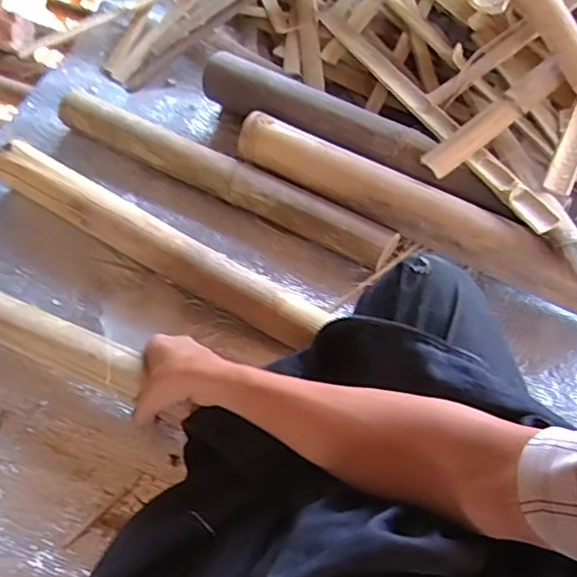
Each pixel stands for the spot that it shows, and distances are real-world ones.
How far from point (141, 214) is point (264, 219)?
0.155 meters

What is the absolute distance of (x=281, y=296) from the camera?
2.265ft

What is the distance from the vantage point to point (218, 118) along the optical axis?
0.908m

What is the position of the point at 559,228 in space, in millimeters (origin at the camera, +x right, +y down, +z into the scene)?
(307, -68, 651)

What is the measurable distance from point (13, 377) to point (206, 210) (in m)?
0.319

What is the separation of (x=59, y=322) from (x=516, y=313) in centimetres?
54.1

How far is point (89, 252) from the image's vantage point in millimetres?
810

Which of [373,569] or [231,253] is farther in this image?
[231,253]

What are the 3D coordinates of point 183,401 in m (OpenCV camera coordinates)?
(-0.102, 0.111, 0.589)

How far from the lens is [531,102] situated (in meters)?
0.750

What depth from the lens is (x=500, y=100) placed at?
738 millimetres

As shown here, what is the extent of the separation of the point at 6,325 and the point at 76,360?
9.6 cm

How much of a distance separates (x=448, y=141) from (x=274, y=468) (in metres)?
0.463

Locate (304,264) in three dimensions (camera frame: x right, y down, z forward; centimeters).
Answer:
(2.2, -3.2, 78.8)

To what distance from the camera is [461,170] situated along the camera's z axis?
2.380ft

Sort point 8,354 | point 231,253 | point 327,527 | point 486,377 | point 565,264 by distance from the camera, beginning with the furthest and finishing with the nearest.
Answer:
point 231,253 > point 8,354 > point 565,264 > point 486,377 > point 327,527

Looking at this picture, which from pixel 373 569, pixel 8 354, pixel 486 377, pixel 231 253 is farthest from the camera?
pixel 231 253

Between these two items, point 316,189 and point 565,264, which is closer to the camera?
point 565,264

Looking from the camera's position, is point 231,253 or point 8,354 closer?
point 8,354

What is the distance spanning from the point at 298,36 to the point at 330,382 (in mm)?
614

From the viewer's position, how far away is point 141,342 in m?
0.736

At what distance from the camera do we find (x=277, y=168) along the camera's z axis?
31.31 inches

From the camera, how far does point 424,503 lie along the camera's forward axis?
41.7cm
